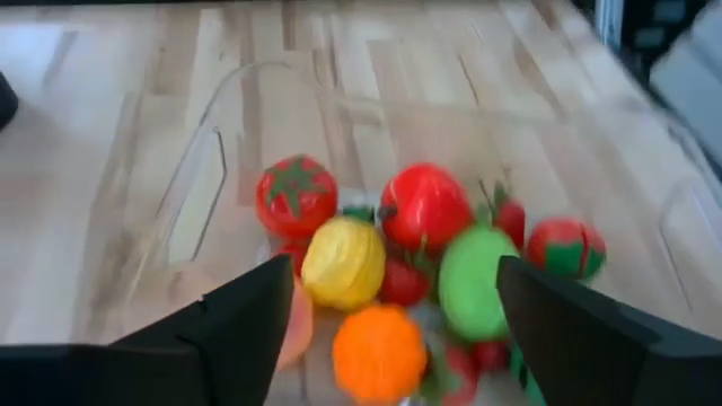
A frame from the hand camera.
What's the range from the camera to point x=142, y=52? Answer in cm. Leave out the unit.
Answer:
36.0
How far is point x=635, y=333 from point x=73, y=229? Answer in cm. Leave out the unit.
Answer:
31.9
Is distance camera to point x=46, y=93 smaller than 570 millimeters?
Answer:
yes
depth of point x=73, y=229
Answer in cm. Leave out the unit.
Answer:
25.7
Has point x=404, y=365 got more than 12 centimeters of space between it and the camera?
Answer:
yes
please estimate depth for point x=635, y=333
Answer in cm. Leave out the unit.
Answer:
6.2
